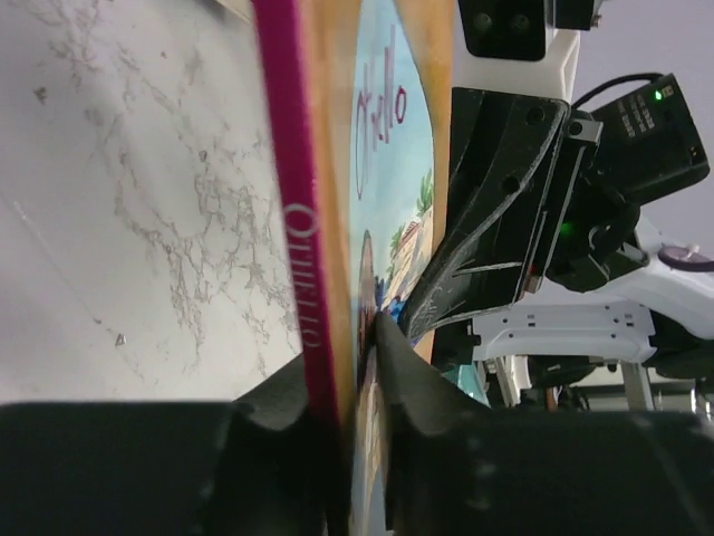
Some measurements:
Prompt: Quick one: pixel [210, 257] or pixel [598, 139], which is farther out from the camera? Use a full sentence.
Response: Of pixel [598, 139] and pixel [210, 257], the more distant from the viewpoint is pixel [210, 257].

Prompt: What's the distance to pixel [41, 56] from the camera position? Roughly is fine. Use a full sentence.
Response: From the lens, pixel [41, 56] is about 26 centimetres away.

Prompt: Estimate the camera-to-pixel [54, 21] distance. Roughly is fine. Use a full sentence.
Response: Pixel [54, 21] lies at roughly 27 centimetres from the camera.

